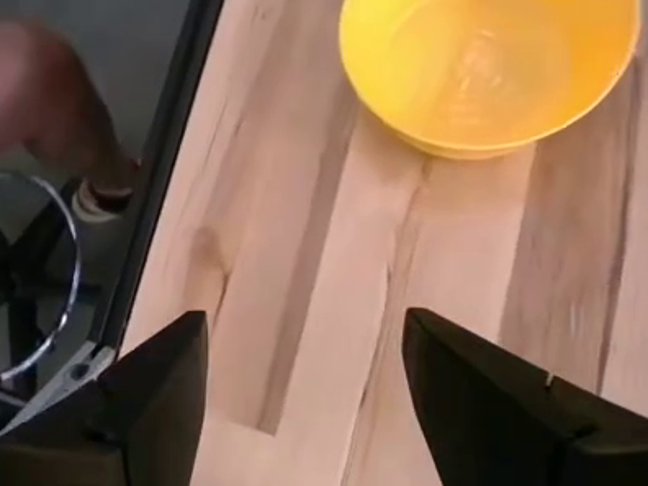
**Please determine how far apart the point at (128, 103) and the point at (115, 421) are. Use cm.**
roughly 133.0 centimetres

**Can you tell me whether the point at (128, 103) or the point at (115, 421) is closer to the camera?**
the point at (115, 421)

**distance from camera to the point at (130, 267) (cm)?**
roughly 28.5 centimetres

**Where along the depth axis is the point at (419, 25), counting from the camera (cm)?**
roughly 28.3 centimetres

